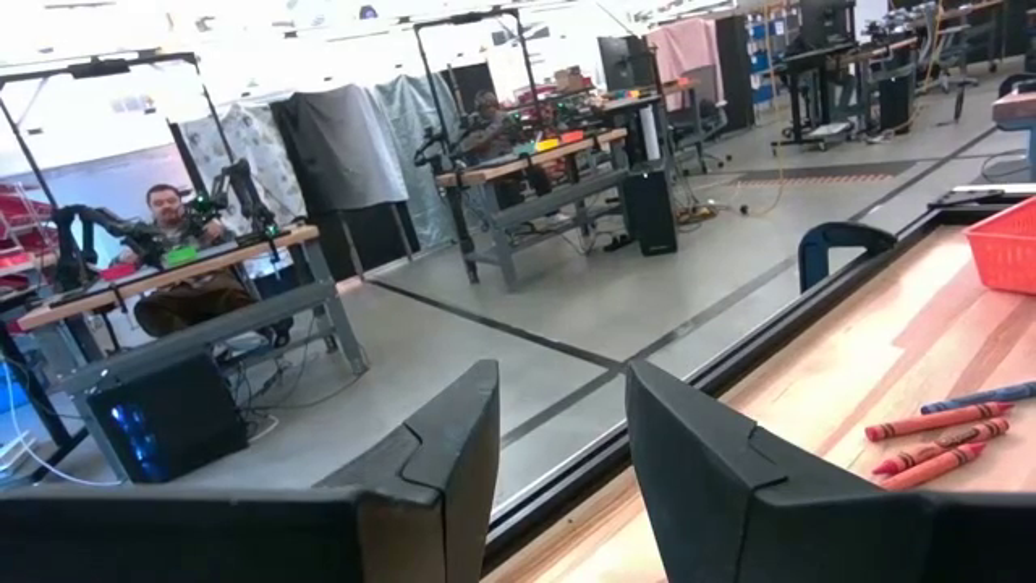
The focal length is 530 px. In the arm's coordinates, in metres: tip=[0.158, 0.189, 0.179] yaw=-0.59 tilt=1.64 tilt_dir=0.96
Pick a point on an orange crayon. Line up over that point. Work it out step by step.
Orange crayon: at (962, 454)
Where the gripper would land: below the picture
Gap right in the picture ≈ 0.208 m
Gap up in the picture ≈ 0.167 m
Picture right, in the arm's axes = (cos(yaw), sin(yaw)) = (cos(-0.59), sin(-0.59)) = (0.831, -0.556)
Picture up, in the arm's axes = (-sin(yaw), cos(yaw)) = (0.556, 0.831)
Move = gap right × picture right + gap up × picture up = 0.208 × (0.831, -0.556) + 0.167 × (0.556, 0.831) = (0.266, 0.023) m
Target = tip + move = (0.158, 0.189) + (0.266, 0.023) = (0.424, 0.212) m
Distance to move = √(0.266² + 0.023²) = 0.267 m
Already lined up (within 0.02 m)? 0.267 ≥ 0.02, so no
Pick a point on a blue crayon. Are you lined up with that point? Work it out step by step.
Blue crayon: at (1012, 391)
Where the gripper would land: below the picture
Gap right in the picture ≈ 0.277 m
Gap up in the picture ≈ 0.213 m
Picture right, in the arm's axes = (cos(yaw), sin(yaw)) = (cos(-0.59), sin(-0.59)) = (0.831, -0.556)
Picture up, in the arm's axes = (-sin(yaw), cos(yaw)) = (0.556, 0.831)
Move = gap right × picture right + gap up × picture up = 0.277 × (0.831, -0.556) + 0.213 × (0.556, 0.831) = (0.349, 0.023) m
Target = tip + move = (0.158, 0.189) + (0.349, 0.023) = (0.507, 0.212) m
Distance to move = √(0.349² + 0.023²) = 0.350 m
Lined up (within 0.02 m)? 0.350 ≥ 0.02, so no
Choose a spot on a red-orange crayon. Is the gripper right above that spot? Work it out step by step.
Red-orange crayon: at (918, 423)
Where the gripper would land: below the picture
Gap right in the picture ≈ 0.209 m
Gap up in the picture ≈ 0.202 m
Picture right, in the arm's axes = (cos(yaw), sin(yaw)) = (cos(-0.59), sin(-0.59)) = (0.831, -0.556)
Picture up, in the arm's axes = (-sin(yaw), cos(yaw)) = (0.556, 0.831)
Move = gap right × picture right + gap up × picture up = 0.209 × (0.831, -0.556) + 0.202 × (0.556, 0.831) = (0.286, 0.052) m
Target = tip + move = (0.158, 0.189) + (0.286, 0.052) = (0.444, 0.241) m
Distance to move = √(0.286² + 0.052²) = 0.291 m
Lined up (within 0.02 m)? 0.291 ≥ 0.02, so no
